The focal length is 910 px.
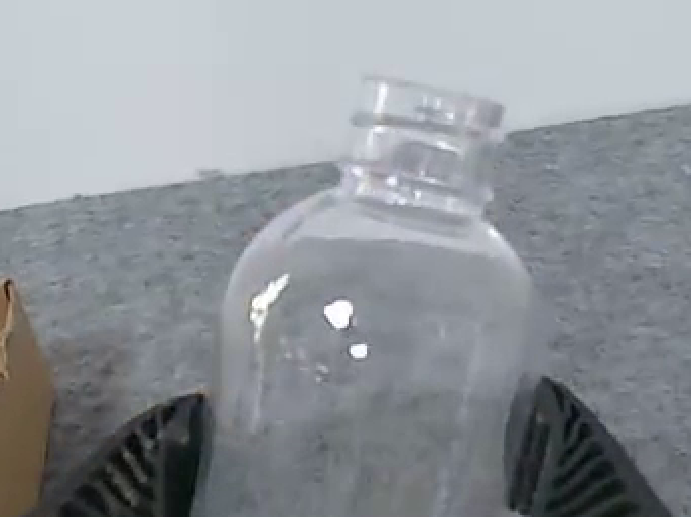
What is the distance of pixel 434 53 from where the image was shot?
46.0cm

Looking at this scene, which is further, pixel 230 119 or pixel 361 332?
pixel 230 119

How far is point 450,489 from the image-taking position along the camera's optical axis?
125mm

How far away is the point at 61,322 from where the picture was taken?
15.70 inches

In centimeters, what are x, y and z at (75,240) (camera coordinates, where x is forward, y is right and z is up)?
(45.7, -13.3, 0.9)

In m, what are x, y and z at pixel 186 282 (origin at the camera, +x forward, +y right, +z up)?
(0.411, -0.071, -0.011)

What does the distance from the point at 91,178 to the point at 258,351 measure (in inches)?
15.06

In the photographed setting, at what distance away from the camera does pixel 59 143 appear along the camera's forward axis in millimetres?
468

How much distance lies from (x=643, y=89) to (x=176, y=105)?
0.814ft

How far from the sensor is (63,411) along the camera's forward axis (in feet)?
1.15

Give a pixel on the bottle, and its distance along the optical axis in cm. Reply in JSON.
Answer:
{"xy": [377, 326], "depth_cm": 12.0}

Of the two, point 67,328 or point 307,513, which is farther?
point 67,328

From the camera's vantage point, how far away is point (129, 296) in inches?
16.06

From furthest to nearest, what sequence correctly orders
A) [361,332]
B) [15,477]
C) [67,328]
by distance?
[67,328], [15,477], [361,332]

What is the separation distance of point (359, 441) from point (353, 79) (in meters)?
0.36

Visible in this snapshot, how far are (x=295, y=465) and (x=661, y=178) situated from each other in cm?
35.2

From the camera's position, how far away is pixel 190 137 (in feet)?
1.55

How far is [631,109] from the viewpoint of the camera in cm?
48.8
